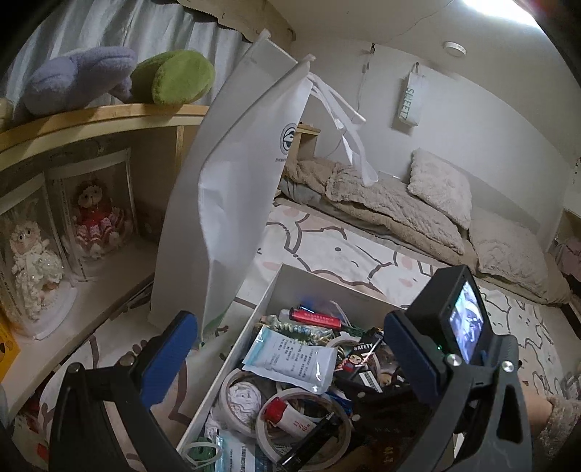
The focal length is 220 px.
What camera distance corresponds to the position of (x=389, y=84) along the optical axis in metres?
0.87

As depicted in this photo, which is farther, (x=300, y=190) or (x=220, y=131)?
(x=300, y=190)

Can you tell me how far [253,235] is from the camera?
294 millimetres

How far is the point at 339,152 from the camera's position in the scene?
45.82 inches

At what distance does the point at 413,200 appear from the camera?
0.84 metres

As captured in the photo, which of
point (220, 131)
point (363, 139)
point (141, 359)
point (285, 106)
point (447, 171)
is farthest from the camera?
point (363, 139)

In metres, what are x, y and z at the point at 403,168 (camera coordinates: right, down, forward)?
(0.644, -0.451, 1.071)

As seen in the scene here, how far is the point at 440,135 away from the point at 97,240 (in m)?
1.46

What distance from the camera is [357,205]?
814mm

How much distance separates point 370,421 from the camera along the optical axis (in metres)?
0.13

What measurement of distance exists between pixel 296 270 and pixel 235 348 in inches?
6.42

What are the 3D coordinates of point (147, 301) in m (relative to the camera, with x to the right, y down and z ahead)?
(-0.226, 0.085, 0.301)

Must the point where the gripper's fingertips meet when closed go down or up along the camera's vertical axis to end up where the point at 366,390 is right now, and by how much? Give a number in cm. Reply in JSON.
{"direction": "down", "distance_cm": 9.4}

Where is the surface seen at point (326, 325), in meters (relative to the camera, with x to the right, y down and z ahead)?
(0.055, 0.110, 0.302)

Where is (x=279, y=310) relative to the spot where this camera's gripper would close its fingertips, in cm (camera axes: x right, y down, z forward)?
(-1.4, 6.7, 22.7)

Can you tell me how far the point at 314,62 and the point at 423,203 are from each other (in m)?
0.98

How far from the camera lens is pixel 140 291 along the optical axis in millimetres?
310

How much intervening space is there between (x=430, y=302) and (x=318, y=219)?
649mm

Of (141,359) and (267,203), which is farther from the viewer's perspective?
(267,203)

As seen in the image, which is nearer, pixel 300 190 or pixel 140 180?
pixel 140 180

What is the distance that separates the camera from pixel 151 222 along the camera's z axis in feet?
1.23

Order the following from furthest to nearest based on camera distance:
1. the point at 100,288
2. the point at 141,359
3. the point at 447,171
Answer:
1. the point at 447,171
2. the point at 100,288
3. the point at 141,359

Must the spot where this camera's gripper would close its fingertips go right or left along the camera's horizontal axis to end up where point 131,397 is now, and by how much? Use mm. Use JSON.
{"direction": "left", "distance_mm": 49}

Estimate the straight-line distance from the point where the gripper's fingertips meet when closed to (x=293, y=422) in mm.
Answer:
119

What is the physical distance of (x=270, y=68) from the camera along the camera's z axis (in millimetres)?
121

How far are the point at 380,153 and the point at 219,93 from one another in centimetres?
117.9

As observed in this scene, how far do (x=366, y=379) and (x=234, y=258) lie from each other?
21.1cm
